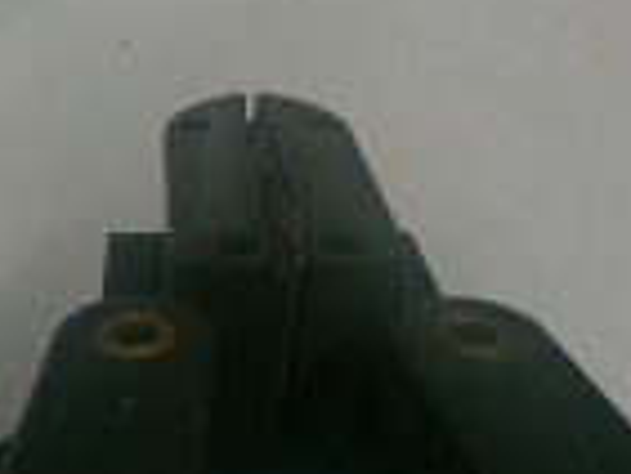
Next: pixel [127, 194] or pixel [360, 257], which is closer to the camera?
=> Pixel [360, 257]
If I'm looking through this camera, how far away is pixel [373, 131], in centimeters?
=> Around 17.9 centimeters
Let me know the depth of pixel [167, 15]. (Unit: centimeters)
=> Around 18.2 centimeters
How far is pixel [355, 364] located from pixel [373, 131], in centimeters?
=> Around 10.3 centimeters
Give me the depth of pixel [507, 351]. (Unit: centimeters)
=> Around 7.3 centimeters
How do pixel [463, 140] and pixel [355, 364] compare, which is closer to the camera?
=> Pixel [355, 364]
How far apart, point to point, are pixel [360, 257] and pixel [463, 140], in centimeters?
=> Around 10.4 centimeters
